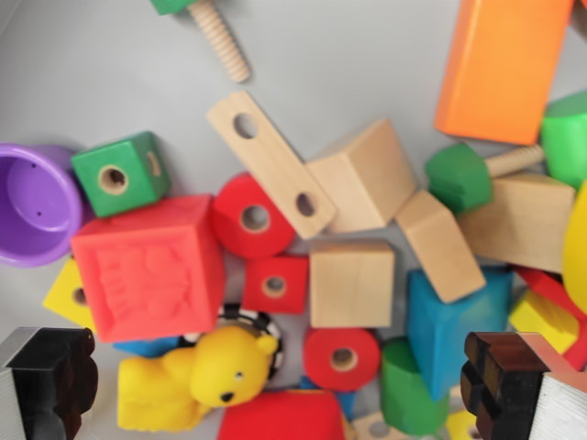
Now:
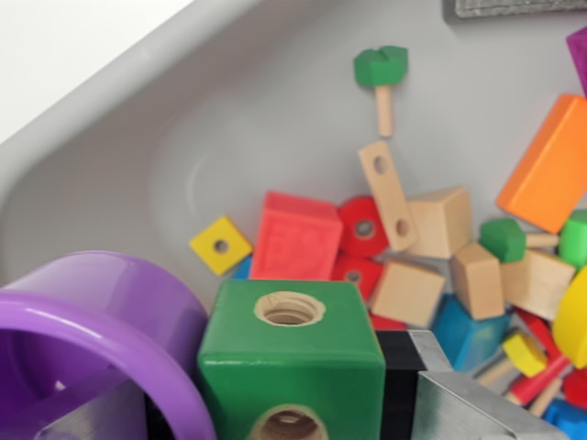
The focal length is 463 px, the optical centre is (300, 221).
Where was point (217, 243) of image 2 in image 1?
[78, 292]
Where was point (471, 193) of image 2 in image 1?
[396, 125]
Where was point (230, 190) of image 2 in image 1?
[67, 219]
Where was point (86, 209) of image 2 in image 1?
out of view
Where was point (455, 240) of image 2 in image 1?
[387, 198]
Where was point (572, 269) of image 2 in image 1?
[570, 189]
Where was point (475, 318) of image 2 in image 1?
[445, 300]
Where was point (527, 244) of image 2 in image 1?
[493, 173]
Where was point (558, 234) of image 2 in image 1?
[537, 143]
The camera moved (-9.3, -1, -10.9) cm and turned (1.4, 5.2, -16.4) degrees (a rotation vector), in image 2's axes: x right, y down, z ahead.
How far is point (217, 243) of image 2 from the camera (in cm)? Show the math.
Same point in image 1: (78, 292)
Lens distortion: small
With the camera's turn undone = (78, 292) rotated by (-1.4, -5.2, 16.4) degrees = (10, 232)
Parallax in x = 10 − 217 = -207 px
Pixels from centre = 10 − 300 = -290 px
Depth = (focal length × move right − pixels from centre × move ahead) ÷ parallax = (463 × (-9.3) − (-290) × (-10.9)) ÷ (-207) = (-4305.9 − 3161) ÷ (-207) = -7466.9 ÷ (-207) = 36.1 cm
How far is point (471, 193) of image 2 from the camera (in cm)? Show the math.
Same point in image 1: (396, 125)
Lens distortion: small
With the camera's turn undone = (396, 125) rotated by (-1.4, -5.2, 16.4) degrees = (374, 163)
Parallax in x = 374 − 471 = -97 px
Pixels from centre = 374 − 300 = 74 px
Depth = (focal length × move right − pixels from centre × move ahead) ÷ parallax = (463 × (-9.3) − 74 × (-10.9)) ÷ (-97) = (-4305.9 − (-806.6)) ÷ (-97) = -3499.3 ÷ (-97) = 36.1 cm
